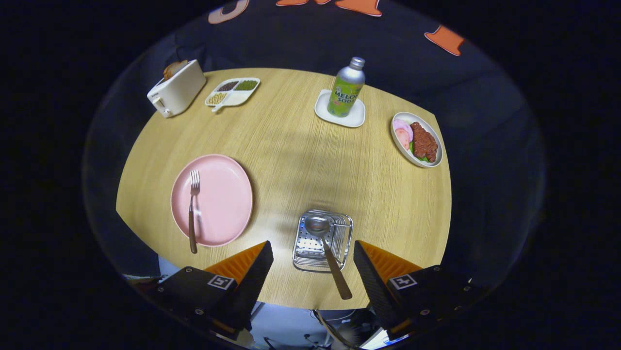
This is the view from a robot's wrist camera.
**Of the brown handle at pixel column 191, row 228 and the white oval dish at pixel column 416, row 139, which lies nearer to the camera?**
brown handle

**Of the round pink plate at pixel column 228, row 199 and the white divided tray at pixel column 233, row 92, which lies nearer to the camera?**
round pink plate

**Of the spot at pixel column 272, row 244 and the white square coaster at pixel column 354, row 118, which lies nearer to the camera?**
spot at pixel column 272, row 244

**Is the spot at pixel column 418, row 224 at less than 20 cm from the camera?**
No

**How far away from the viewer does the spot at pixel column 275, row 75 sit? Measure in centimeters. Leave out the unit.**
40

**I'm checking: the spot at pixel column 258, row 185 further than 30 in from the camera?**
No

